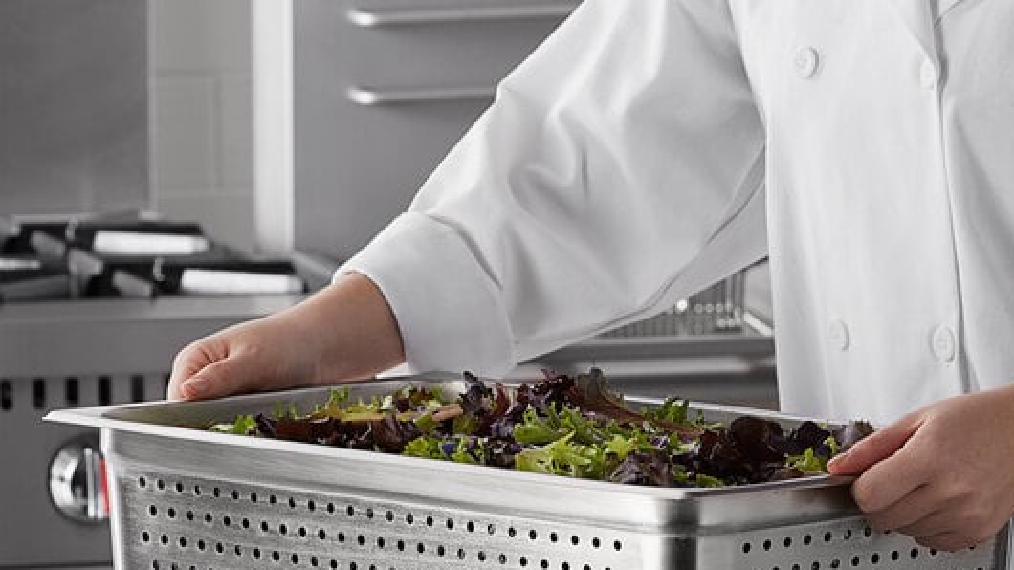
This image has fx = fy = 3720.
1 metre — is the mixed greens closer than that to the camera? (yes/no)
no
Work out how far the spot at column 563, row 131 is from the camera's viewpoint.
2.70 metres
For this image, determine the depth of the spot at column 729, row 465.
2.19 metres
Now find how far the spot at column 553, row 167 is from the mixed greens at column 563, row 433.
0.48 metres
